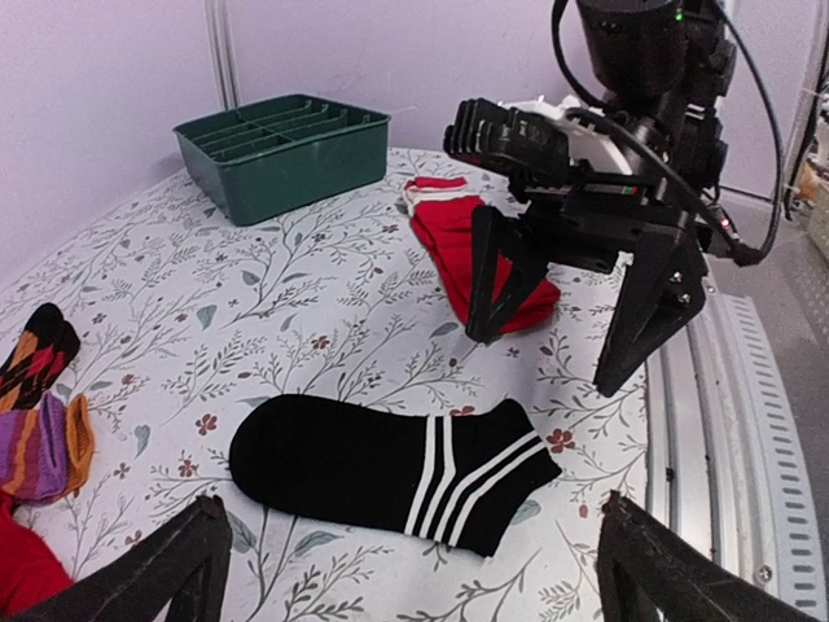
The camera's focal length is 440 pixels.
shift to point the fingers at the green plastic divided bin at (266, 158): Left 16.0cm, then up 3.9cm.
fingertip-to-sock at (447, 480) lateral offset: Right 1.9cm.
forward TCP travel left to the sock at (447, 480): 10.4cm.
